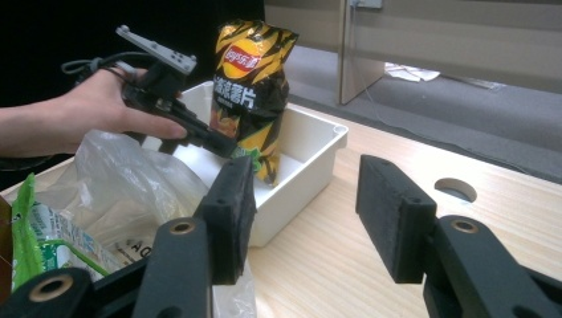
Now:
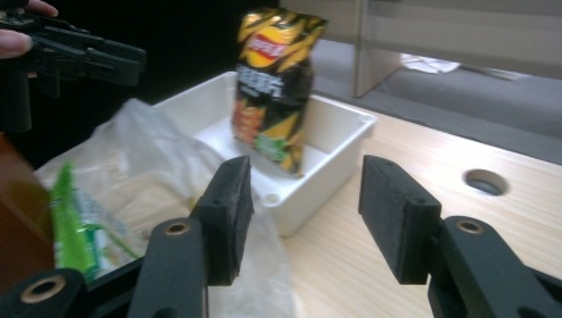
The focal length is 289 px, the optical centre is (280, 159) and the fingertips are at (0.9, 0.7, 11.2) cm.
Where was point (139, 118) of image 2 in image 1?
[100, 147]
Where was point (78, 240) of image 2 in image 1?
[36, 258]
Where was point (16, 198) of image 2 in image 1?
out of view
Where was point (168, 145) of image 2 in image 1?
[130, 170]
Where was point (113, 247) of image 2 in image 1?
[75, 263]
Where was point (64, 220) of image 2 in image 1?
[22, 237]
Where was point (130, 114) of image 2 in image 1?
[90, 144]
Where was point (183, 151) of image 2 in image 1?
[146, 175]
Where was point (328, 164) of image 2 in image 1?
[302, 174]
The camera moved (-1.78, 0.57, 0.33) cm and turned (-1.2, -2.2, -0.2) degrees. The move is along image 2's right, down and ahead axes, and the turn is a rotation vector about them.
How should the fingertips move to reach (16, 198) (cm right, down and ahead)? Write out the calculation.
Same point in image 1: out of view, so can't triangulate
Depth by eye ≈ 18.2 cm
Right of the camera ≈ -16.8 cm
Down from the camera ≈ 2.5 cm
Offset = (right, down, depth) - fingertips = (-16.8, 2.5, 18.2) - (0.9, 0.7, 11.2) = (-17.7, 1.8, 7.0) cm
Between the fingers? no
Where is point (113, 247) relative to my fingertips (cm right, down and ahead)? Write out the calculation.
Same point in image 1: (75, 263)
Lens distortion: small
Without the rotation = (75, 263) rotated by (1.2, 2.2, 0.2) degrees = (92, 253)
Shift in x = 92 - 113 = -21 px
Pixels from centre = 92 - 280 = -188 px
Depth = (focal length · move right - pixels from centre · move ahead) / shift = (289 · (-1.78) - (-188) · 0.33) / (-21) = (-514.42 - (-62.04)) / (-21) = -452.38 / (-21) = 21.5 cm
Right of the camera = (x - centre x) · depth / focal length = (113 - 280) · 21.5 / 289 = -12.4 cm
Down from the camera = (y - centre y) · depth / focal length = (247 - 159) · 21.5 / 289 = 6.5 cm
Offset = (right, down, depth) - fingertips = (-12.4, 6.5, 21.5) - (0.9, 0.7, 11.2) = (-13.3, 5.8, 10.3) cm
Between the fingers? no
